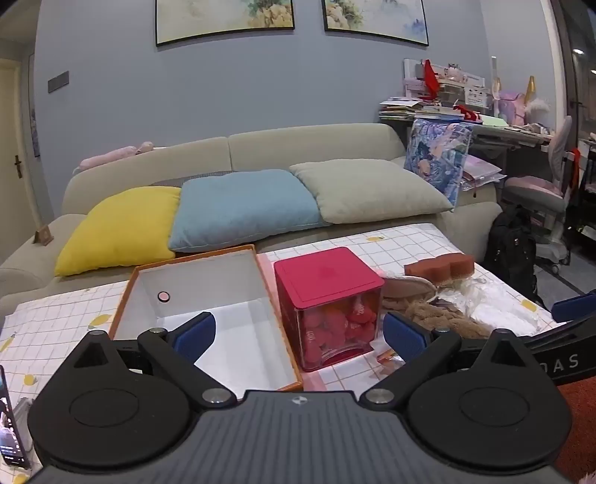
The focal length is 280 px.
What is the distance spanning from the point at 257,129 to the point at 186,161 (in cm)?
44.0

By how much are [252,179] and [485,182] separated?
91.0 centimetres

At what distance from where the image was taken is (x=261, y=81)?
1.336 m

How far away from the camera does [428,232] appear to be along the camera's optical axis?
75.2cm

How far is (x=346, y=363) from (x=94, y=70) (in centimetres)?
182.4

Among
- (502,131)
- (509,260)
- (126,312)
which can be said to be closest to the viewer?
(126,312)

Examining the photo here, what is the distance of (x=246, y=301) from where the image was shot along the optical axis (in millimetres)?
503

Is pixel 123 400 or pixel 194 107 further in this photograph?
pixel 194 107

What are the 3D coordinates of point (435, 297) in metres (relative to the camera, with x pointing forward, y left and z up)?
(0.402, -0.218, -0.078)

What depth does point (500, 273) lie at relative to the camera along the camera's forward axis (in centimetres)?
83.0

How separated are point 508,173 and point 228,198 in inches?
86.02

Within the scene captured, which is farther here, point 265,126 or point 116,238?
point 265,126

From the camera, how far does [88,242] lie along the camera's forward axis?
0.634 metres

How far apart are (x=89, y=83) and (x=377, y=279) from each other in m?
1.772

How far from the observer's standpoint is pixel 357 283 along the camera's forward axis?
1.108ft

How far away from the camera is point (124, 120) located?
1205 millimetres

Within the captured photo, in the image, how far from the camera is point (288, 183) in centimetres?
85.8

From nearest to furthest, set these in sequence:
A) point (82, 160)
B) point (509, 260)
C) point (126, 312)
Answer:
point (126, 312), point (509, 260), point (82, 160)

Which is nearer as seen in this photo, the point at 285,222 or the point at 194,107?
the point at 285,222

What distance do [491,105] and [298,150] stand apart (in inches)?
60.46

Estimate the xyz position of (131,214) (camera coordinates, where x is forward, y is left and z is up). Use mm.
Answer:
(730, 509, 104)

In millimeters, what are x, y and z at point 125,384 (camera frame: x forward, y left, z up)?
(57, 46, -36)

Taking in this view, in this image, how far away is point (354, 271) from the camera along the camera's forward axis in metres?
0.364
